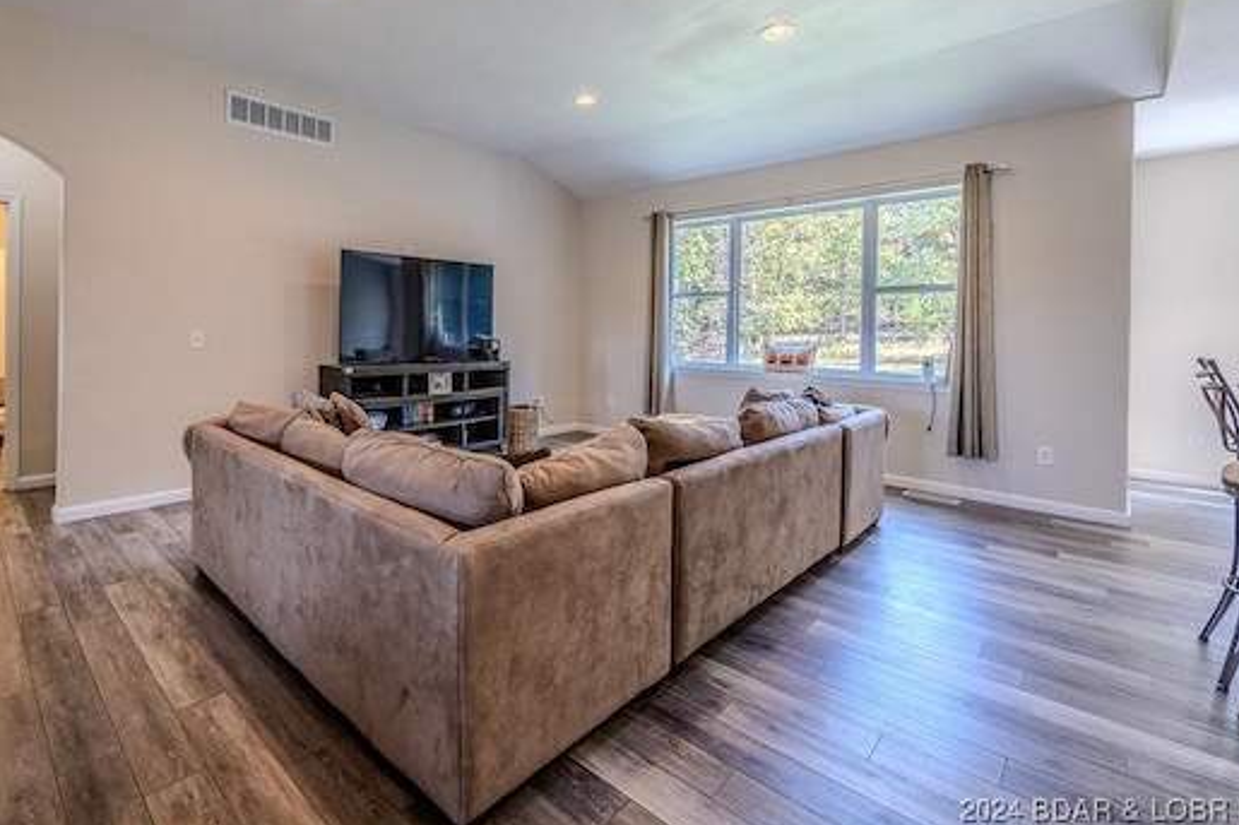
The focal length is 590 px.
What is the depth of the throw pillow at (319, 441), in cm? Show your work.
Edge pixels: (284, 430), (343, 454)
True size ≈ 23.0 cm
Size in pixels = √((343 − 284)² + (454 − 430)²) = 64 px
Depth = focal length × true size ÷ size in pixels = 590 × 23.0 ÷ 64 = 212.0 cm
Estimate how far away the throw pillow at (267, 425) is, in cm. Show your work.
Edge pixels: (231, 409), (286, 431)
True size ≈ 24.4 cm
Size in pixels = √((286 − 231)² + (431 − 409)²) = 59 px
Depth = focal length × true size ÷ size in pixels = 590 × 24.4 ÷ 59 = 244.0 cm
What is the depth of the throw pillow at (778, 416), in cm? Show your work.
Edge pixels: (739, 427), (817, 406)
True size ≈ 37.0 cm
Size in pixels = √((817 − 739)² + (427 − 406)²) = 81 px
Depth = focal length × true size ÷ size in pixels = 590 × 37.0 ÷ 81 = 269.5 cm
